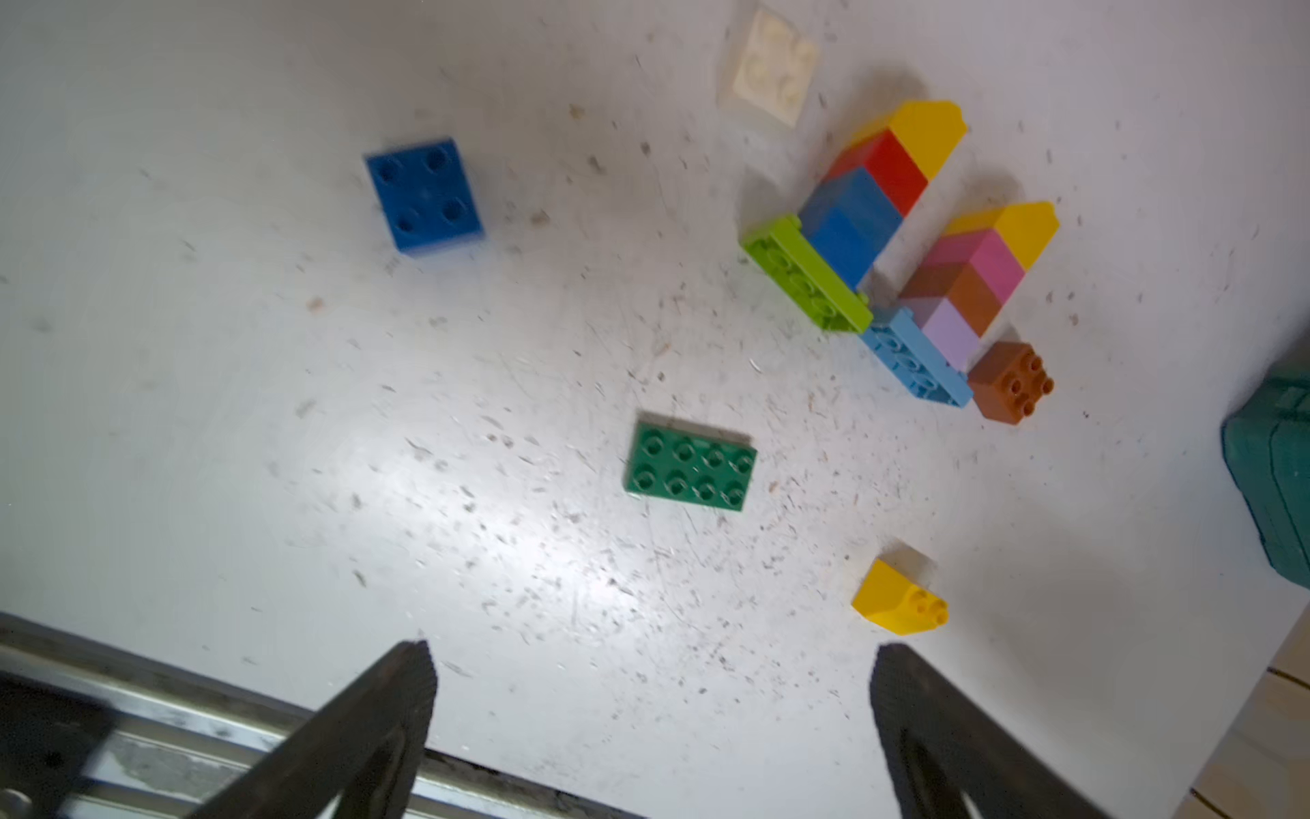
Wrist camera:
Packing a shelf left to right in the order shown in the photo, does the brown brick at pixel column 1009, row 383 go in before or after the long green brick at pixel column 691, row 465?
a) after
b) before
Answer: a
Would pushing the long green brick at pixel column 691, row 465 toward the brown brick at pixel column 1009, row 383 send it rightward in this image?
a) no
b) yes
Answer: b
